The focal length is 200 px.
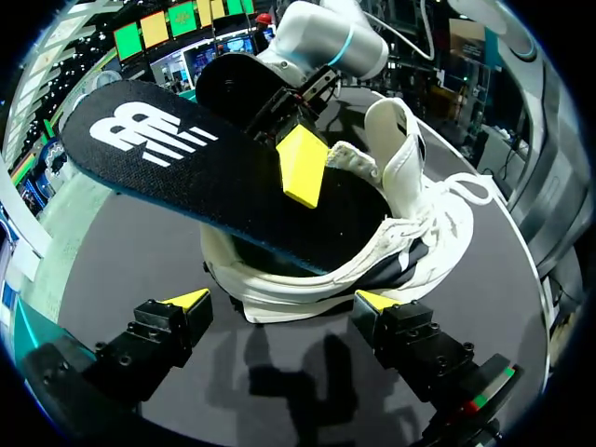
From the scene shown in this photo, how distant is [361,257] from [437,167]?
0.34 metres

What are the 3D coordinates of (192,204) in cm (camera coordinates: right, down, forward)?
(-3.5, -0.7, 6.3)

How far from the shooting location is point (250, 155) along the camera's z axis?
89mm

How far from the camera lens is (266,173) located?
93 millimetres

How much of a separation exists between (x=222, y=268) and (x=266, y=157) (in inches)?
2.88

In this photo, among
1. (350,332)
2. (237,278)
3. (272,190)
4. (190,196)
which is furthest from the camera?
(350,332)

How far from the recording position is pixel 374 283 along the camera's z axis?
5.33 inches

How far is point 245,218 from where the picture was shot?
77mm

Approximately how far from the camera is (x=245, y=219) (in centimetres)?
7.7

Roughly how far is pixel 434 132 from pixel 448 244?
48.0 cm

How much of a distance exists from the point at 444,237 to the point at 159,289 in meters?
0.33

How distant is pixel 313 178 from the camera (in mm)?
98

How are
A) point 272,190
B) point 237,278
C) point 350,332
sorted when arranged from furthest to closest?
point 350,332 → point 237,278 → point 272,190

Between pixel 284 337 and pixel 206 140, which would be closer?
pixel 206 140

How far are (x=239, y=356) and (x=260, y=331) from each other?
0.113 ft

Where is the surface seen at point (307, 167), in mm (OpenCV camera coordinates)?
(8, -29, 98)

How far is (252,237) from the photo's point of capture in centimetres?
7.7

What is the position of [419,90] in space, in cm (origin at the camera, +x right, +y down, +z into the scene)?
(176.4, -182.5, 182.5)

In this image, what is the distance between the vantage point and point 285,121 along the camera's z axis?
0.420 feet

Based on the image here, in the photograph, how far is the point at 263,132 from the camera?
0.494ft

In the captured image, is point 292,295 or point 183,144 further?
point 292,295

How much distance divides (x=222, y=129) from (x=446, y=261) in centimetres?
20.9

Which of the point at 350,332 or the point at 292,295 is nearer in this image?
the point at 292,295
